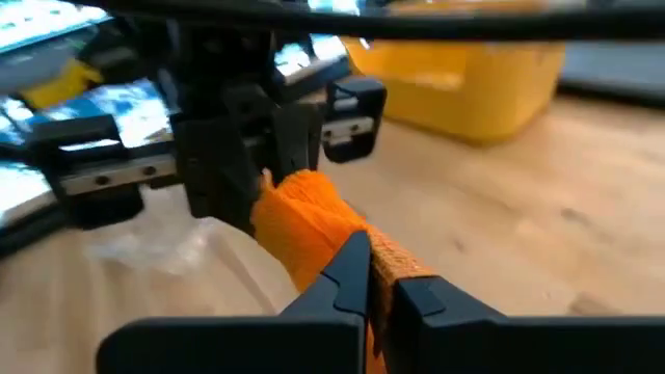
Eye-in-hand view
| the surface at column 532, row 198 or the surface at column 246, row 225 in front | The surface at column 246, row 225. |
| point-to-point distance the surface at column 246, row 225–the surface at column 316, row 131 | 6 cm. |
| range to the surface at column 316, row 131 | 18 cm. |
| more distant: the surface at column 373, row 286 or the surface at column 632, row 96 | The surface at column 632, row 96. |
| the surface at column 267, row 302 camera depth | 30 cm. |
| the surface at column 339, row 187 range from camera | 41 cm. |
